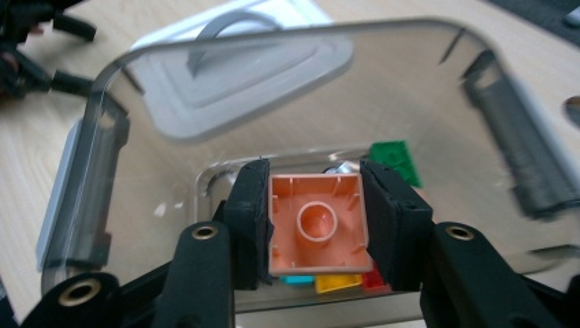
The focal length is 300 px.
1. What's the 3D distance the spot at pixel (x=48, y=256) to the yellow brick near (x=338, y=282), in mm?
170
2. Range to the open box near (x=103, y=170), in mm?
161
3. I want to know how far the green brick near (x=396, y=159) is from the camera. Use mm.
260
4. What is the distance between the camera and the yellow brick near (x=338, y=282), in mm?
214
5. the camera and the square salmon-orange plastic building brick near (x=316, y=224) less than 200 mm apart? Reply YES or NO.
YES.
